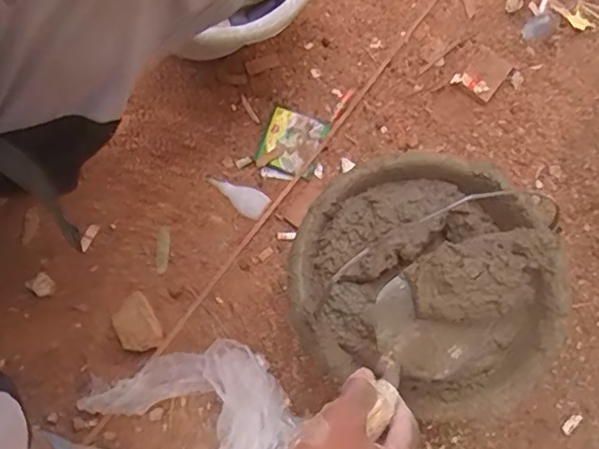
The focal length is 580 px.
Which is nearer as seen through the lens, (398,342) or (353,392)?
(353,392)

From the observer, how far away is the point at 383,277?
56.4cm

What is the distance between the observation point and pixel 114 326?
2.195 ft

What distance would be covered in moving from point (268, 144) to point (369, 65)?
0.180 meters

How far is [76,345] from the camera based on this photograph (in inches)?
26.71

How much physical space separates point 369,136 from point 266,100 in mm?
145

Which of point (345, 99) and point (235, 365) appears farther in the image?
point (345, 99)

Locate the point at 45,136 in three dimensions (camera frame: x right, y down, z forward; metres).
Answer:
(-0.181, -0.063, 0.416)

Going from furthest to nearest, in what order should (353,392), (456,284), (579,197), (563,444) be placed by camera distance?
(579,197), (563,444), (456,284), (353,392)

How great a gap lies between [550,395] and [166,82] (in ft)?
1.998

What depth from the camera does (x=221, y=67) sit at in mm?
769

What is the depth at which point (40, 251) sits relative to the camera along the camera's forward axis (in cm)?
68.9

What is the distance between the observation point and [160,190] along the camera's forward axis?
2.402 feet

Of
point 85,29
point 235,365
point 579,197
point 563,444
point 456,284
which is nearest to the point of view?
point 85,29

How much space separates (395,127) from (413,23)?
0.528 feet

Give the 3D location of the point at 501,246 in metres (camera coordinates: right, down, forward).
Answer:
(0.162, 0.017, 0.468)

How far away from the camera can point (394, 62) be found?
807 millimetres

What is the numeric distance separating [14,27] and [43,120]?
0.074 meters

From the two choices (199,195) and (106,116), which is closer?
(106,116)

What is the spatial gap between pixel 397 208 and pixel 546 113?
1.154 feet

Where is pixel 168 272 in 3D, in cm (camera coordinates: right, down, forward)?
(-15.8, 5.9, 70.8)

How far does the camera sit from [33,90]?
373 millimetres

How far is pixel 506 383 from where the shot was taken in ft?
1.692
